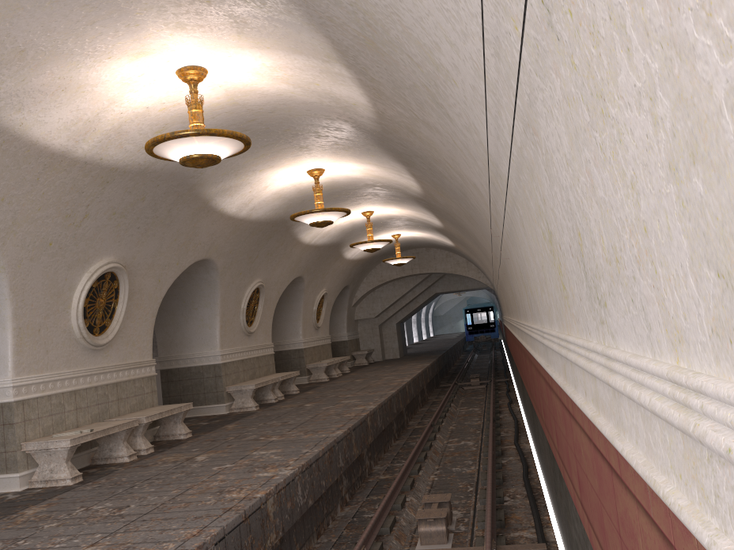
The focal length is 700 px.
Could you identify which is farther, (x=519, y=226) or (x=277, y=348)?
(x=277, y=348)

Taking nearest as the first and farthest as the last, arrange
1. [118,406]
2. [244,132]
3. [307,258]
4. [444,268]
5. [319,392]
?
[244,132], [118,406], [319,392], [307,258], [444,268]

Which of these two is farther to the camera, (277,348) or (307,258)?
(277,348)

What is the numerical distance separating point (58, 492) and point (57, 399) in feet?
4.95

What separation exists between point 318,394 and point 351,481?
17.7ft

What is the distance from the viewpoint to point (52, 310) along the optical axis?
839 cm

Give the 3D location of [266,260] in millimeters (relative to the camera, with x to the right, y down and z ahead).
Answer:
(-2166, -314, 15029)

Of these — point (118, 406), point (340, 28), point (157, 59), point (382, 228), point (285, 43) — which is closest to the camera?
point (340, 28)

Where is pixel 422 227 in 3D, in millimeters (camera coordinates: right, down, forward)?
(1511, -1277, 19054)

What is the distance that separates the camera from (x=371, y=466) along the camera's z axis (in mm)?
11673

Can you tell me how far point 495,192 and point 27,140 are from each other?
4563 millimetres

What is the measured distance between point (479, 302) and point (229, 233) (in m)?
53.1

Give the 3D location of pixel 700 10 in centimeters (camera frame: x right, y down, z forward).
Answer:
(34, -27, 71)

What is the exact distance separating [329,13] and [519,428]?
444 inches

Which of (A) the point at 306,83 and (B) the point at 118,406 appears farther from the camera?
(B) the point at 118,406

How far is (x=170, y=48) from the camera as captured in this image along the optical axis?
6231 mm

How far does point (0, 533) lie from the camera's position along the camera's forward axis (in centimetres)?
576

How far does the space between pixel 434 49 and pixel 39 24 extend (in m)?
3.54

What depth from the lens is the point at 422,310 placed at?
5410 centimetres

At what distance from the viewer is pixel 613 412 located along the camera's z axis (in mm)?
1859

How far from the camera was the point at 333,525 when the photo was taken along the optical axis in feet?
28.4

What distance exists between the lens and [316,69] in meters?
6.39

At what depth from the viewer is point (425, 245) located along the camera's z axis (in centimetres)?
2454
